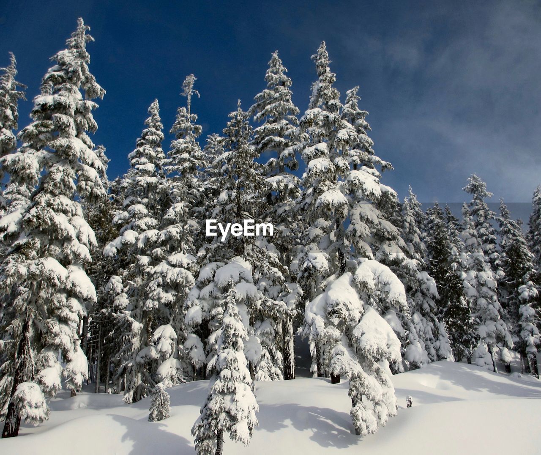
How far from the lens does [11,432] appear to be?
11.6 meters

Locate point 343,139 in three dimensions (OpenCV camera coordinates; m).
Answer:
(3.29, -3.96, 14.63)

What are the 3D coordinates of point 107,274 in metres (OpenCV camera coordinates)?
(-14.63, 4.23, 29.09)

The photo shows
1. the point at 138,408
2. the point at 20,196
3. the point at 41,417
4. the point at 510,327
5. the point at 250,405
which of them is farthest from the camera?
the point at 510,327

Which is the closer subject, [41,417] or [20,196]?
[41,417]

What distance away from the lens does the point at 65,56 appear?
15.7 m

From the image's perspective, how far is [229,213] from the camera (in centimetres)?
1606

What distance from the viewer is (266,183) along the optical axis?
63.4ft

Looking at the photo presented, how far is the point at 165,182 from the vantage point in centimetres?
2369

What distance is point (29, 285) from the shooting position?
12961 mm

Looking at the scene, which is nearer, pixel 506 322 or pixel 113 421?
pixel 113 421

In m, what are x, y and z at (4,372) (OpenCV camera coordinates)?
(-10.26, 5.60, 12.50)

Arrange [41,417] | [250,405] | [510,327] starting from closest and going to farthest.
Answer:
[250,405]
[41,417]
[510,327]

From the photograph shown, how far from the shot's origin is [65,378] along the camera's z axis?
14.3 meters

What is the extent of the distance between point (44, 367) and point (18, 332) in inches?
67.2

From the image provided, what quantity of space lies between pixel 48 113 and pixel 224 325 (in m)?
13.3

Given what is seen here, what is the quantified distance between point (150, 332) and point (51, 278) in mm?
12348

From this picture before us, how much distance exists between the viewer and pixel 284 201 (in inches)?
837

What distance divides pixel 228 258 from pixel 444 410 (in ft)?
35.5

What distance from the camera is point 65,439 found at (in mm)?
10617

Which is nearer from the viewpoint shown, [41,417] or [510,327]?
[41,417]

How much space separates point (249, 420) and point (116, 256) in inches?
650

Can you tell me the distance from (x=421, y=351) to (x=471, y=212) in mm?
19571
